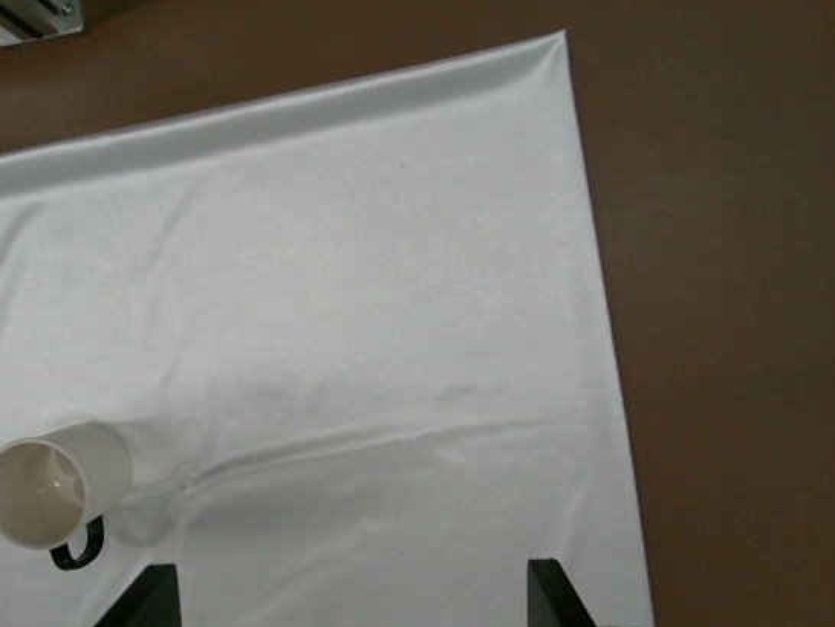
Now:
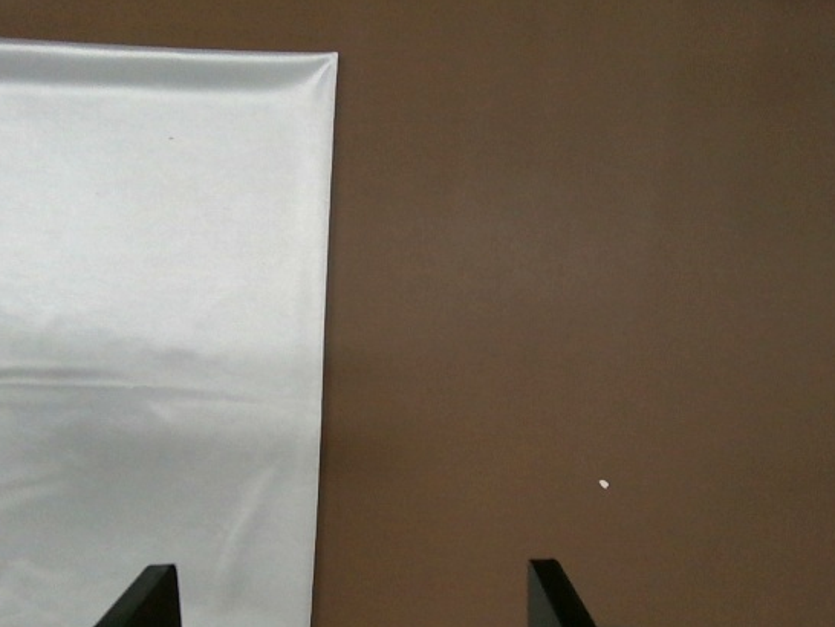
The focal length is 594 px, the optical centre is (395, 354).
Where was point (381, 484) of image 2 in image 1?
[704, 480]
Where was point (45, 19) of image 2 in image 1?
[248, 78]
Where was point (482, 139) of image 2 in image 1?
[740, 82]
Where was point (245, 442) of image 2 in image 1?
[547, 468]
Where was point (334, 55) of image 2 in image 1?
[561, 34]
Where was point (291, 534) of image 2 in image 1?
[616, 556]
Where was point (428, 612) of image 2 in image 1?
[785, 610]
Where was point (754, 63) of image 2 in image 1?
out of view
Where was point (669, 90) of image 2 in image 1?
out of view
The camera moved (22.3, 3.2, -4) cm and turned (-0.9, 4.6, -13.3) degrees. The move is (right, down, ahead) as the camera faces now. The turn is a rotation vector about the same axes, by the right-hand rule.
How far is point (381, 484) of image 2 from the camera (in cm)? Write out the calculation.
Match in image 1: (704, 480)
Lens distortion: small
With the camera's turn undone = (704, 480) rotated by (0.9, -4.6, 13.3) degrees = (611, 526)
Parallax in x = 611 - 381 = 230 px
Pixels from centre = 611 - 395 = 216 px
Depth = (focal length * move right - pixels from centre * move ahead) / parallax = (594 * 22.3 - 216 * (-4)) / 230 = (13246.2 - (-864)) / 230 = 14110.2 / 230 = 61.3 cm
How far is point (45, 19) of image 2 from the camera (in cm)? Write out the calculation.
Match in image 1: (248, 78)
Lens distortion: small
With the camera's turn undone = (248, 78) rotated by (0.9, -4.6, 13.3) degrees = (266, 28)
Parallax in x = 266 - 45 = 221 px
Pixels from centre = 266 - 395 = -129 px
Depth = (focal length * move right - pixels from centre * move ahead) / parallax = (594 * 22.3 - (-129) * (-4)) / 221 = (13246.2 - 516) / 221 = 12730.2 / 221 = 57.6 cm
